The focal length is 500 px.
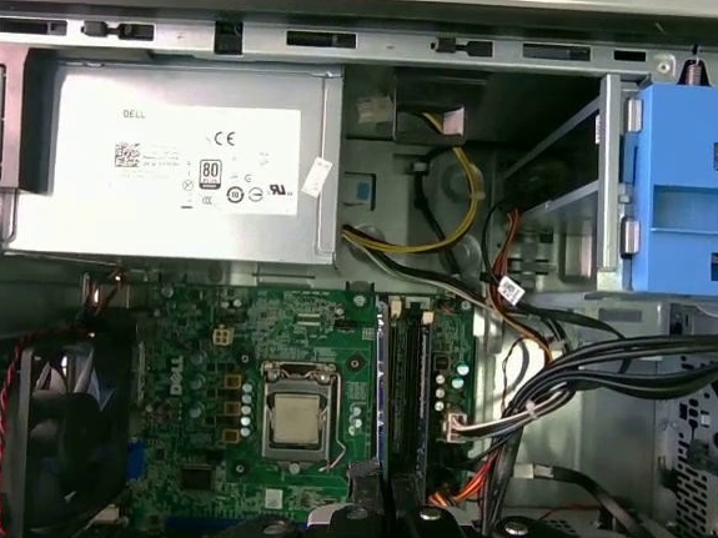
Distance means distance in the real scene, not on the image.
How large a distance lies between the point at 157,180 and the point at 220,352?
16.4cm

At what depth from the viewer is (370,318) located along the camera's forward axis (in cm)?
33.7

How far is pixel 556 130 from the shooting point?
10.28 inches

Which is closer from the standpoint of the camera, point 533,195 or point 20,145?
point 20,145

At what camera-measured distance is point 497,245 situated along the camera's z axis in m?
0.35

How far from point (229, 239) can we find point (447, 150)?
0.21m

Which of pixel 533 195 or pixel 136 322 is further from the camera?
pixel 136 322

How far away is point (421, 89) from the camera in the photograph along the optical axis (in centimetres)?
20.3

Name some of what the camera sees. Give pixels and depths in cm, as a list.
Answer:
- blue drive latch (693,187): 19.0 cm
- grey power supply (81,219): 19.8 cm
- big white sticker (194,156): 19.9 cm
- green motherboard (206,356): 33.3 cm
- CPU socket (296,425): 32.6 cm
- little white tag (317,177): 20.0 cm

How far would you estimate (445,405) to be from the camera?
0.33m

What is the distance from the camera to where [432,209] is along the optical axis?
352mm

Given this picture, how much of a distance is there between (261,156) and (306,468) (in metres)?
0.22

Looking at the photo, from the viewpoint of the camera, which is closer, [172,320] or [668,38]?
[668,38]

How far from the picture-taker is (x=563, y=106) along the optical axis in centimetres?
24.1

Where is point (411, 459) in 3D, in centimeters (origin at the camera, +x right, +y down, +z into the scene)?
(3.4, 12.5, 32.0)

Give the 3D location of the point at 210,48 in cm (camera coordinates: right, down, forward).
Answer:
(-5.7, -8.5, 19.2)

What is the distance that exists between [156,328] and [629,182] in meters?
0.29

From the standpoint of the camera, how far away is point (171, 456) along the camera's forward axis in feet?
1.08
